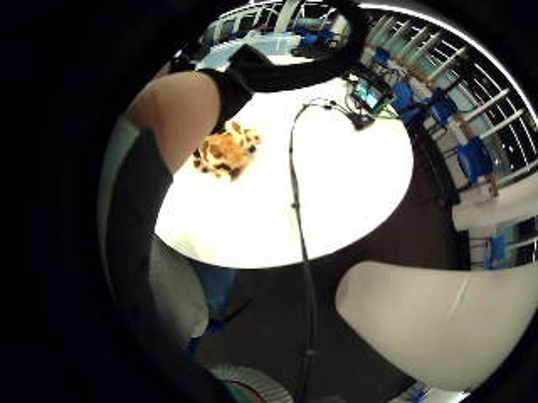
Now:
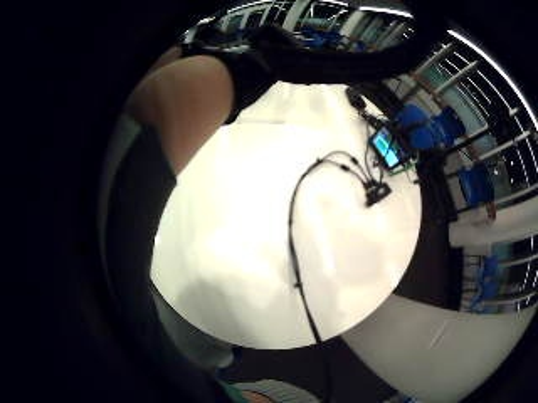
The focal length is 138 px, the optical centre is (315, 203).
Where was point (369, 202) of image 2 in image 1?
[355, 127]
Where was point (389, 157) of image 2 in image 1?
[369, 99]
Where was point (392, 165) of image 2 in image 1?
[373, 106]
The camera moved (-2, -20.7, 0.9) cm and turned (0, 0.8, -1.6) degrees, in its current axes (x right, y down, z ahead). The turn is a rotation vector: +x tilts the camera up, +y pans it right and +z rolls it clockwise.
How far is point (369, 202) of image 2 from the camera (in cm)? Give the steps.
Same point in image 1: (355, 127)
Lens distortion: too large to triangulate
Depth ≈ 31.9 cm
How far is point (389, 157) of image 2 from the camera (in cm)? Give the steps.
Same point in image 1: (369, 99)
Lens distortion: too large to triangulate
Depth ≈ 34.5 cm
